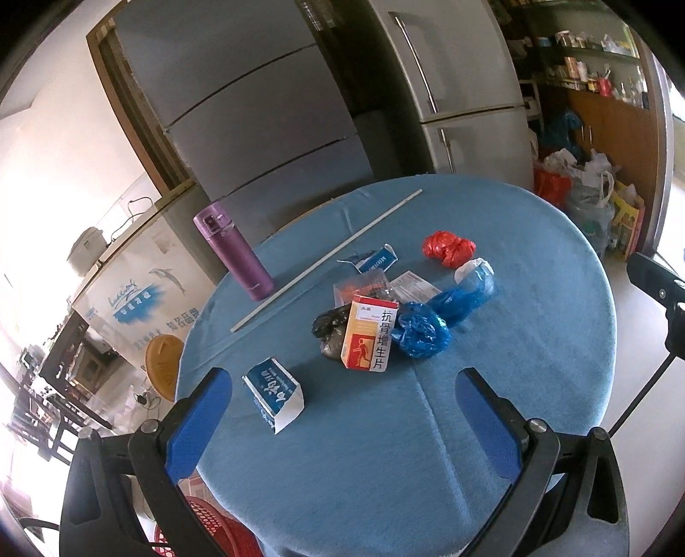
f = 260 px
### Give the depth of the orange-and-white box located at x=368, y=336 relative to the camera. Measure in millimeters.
307 millimeters

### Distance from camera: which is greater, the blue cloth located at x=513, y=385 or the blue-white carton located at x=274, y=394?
the blue-white carton

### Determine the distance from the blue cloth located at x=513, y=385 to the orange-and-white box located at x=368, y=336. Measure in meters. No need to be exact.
0.19 meters

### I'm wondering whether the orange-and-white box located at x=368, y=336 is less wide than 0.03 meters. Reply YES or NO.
NO

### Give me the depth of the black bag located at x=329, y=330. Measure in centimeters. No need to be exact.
36 centimeters

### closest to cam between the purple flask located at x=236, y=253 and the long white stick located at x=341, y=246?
the purple flask

